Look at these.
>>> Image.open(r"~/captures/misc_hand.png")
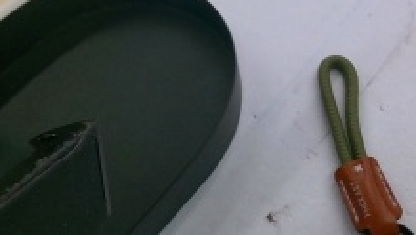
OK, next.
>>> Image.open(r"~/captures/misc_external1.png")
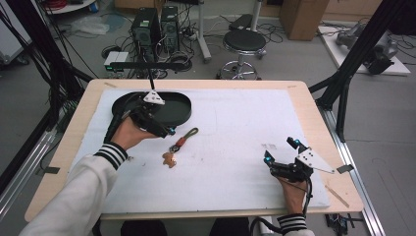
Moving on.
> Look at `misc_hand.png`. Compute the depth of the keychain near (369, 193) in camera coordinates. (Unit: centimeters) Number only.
18.9
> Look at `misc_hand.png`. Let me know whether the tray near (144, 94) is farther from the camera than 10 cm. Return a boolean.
true
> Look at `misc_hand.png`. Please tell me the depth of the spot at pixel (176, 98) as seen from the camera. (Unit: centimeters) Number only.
24.9
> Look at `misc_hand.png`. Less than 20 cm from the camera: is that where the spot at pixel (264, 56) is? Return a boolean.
false
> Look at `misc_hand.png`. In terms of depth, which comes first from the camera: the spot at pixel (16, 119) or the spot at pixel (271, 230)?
spot at pixel (271, 230)
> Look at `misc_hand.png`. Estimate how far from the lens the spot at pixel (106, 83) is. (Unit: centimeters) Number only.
26.3
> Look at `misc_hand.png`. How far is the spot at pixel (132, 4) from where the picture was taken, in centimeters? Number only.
28.4
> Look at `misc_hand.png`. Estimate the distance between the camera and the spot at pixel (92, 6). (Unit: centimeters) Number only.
28.4
